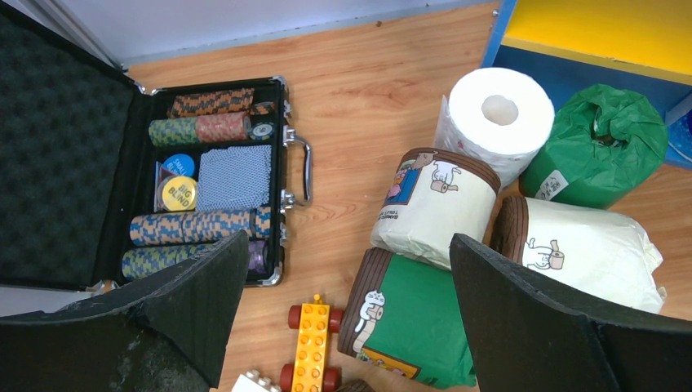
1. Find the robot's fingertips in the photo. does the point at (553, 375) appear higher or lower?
lower
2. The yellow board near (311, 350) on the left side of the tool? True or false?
true
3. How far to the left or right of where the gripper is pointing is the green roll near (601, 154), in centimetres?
right: 24.2 cm
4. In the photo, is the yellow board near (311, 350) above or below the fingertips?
below
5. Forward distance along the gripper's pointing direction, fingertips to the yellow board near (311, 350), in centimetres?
3.2 cm
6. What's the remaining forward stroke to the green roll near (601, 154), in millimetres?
166 mm
